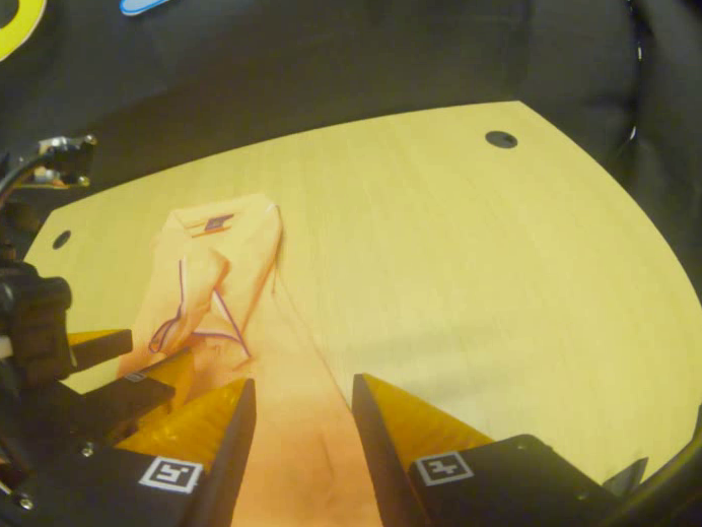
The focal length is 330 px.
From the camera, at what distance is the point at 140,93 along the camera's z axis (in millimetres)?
411

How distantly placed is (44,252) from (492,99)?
3.368 ft

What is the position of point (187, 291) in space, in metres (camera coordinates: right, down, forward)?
(-0.164, 0.035, 0.299)

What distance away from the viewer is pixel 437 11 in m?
0.379

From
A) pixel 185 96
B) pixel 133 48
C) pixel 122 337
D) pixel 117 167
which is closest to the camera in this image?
pixel 122 337

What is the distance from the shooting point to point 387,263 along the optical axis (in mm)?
353

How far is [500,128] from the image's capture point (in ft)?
1.672

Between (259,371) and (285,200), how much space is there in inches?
10.89

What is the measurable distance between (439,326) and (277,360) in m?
0.154

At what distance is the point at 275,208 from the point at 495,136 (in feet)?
1.326

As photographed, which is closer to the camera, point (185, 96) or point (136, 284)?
point (136, 284)

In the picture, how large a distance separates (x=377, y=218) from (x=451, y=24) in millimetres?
431

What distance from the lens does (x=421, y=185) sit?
43.4cm

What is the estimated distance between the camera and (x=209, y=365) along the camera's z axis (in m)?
0.277

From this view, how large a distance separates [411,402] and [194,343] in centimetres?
23.3

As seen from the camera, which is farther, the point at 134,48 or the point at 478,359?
the point at 134,48

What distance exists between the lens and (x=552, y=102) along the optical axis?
1.849 feet

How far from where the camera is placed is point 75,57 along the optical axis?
0.294 m

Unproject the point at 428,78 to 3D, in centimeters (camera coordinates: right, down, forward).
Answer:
(16.0, -38.1, 50.4)

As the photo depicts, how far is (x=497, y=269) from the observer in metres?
0.326

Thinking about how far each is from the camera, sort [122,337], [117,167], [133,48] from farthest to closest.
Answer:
[117,167], [133,48], [122,337]

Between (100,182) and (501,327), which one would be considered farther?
(100,182)

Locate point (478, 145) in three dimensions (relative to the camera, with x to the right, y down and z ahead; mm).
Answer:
(219, -214, 481)
